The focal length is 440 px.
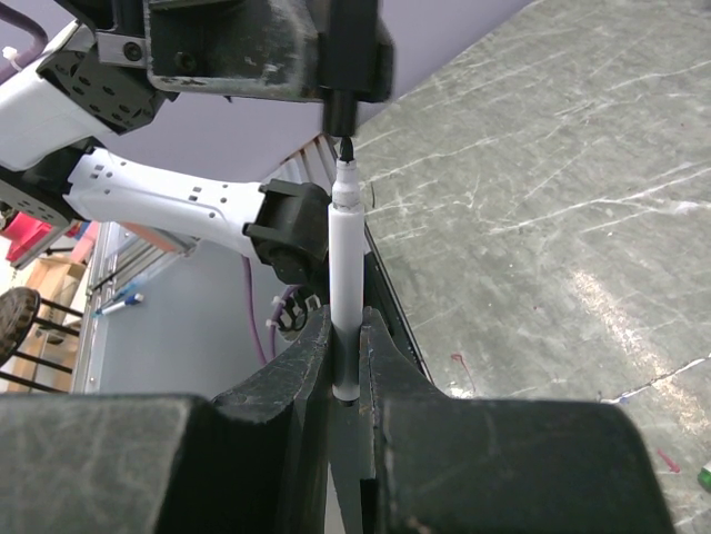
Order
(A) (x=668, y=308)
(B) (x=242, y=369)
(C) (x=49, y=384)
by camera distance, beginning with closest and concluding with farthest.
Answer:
(A) (x=668, y=308)
(B) (x=242, y=369)
(C) (x=49, y=384)

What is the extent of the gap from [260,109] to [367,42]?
0.615m

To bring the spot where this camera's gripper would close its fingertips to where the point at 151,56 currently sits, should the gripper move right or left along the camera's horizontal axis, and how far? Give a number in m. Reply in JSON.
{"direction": "left", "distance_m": 0.060}

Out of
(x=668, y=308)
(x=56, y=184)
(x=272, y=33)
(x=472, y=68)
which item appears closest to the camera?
(x=272, y=33)

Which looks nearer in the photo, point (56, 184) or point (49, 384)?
point (56, 184)

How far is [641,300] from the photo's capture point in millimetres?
348

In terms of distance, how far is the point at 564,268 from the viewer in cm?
39.4

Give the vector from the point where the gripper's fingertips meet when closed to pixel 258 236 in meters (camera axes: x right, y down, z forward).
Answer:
(-0.091, -0.045, 0.249)

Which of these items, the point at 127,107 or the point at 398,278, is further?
the point at 398,278

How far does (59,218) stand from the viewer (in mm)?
433

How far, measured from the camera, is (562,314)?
0.376 metres

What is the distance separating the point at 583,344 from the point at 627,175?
0.171 meters

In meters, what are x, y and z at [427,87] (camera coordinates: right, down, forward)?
(0.092, -0.259, 0.634)

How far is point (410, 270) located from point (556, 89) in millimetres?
272

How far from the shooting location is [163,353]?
2.124ft

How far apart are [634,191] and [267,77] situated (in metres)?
0.399

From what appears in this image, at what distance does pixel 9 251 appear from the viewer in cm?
113.4

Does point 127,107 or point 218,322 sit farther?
point 218,322

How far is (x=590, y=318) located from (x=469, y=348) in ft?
0.347

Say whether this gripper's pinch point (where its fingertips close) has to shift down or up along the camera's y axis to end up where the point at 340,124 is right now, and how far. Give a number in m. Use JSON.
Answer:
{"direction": "up", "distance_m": 0.050}

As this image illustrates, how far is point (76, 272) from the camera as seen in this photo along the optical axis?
208.5cm

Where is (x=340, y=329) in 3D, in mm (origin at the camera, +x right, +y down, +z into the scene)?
(-7, 18, 124)

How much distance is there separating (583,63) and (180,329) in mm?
643

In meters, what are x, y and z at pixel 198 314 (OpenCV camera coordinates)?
(-0.247, 0.073, 0.651)

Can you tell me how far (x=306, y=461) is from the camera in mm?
61

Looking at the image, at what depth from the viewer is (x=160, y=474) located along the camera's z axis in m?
0.031

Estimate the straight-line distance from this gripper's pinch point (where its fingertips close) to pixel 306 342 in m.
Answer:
0.043
